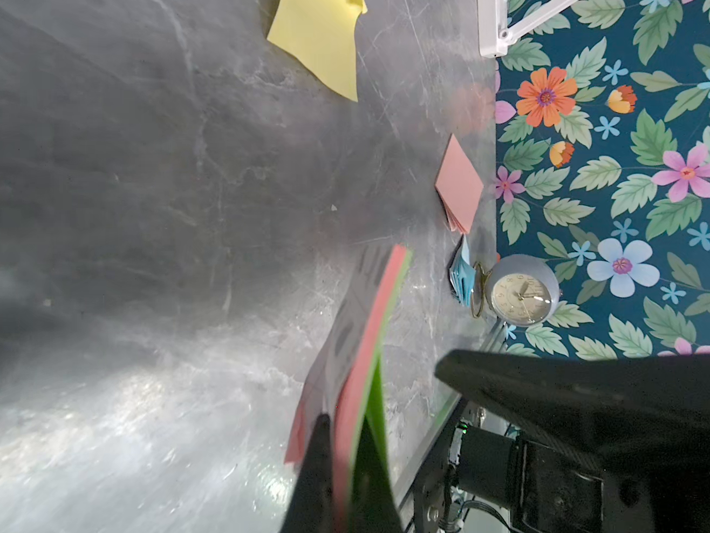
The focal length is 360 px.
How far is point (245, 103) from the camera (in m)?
0.17
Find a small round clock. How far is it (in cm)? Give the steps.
Pixel: (521, 287)
Edges: (495, 313), (549, 266)
Size in pixels = √((549 − 495)² + (313 − 266)²) = 72 px
Physical size ≈ 8.9 cm
Depth = focal length × physical size / size in pixels = 360 × 8.9 / 72 = 44.5 cm
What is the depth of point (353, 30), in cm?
23.5
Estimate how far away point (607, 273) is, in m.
0.58
